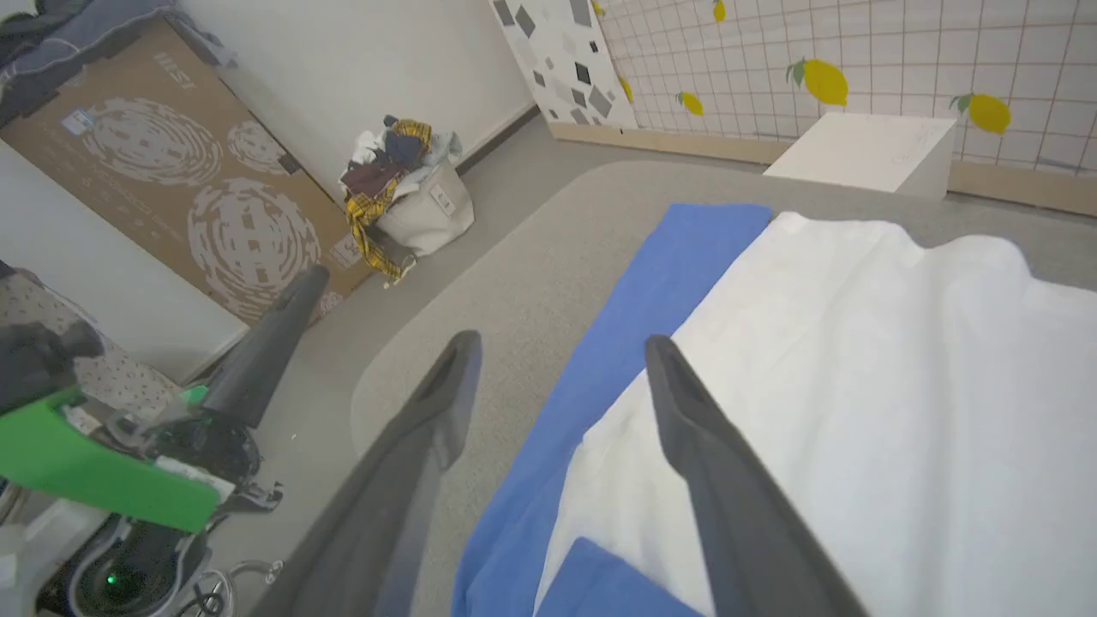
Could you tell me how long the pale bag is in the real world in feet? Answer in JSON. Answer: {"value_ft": 1.1}
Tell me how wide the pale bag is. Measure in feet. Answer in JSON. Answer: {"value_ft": 0.8}
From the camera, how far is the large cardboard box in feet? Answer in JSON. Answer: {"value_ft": 4.4}
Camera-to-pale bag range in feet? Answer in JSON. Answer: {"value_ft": 5.1}
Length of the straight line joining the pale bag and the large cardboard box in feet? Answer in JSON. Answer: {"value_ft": 2.7}
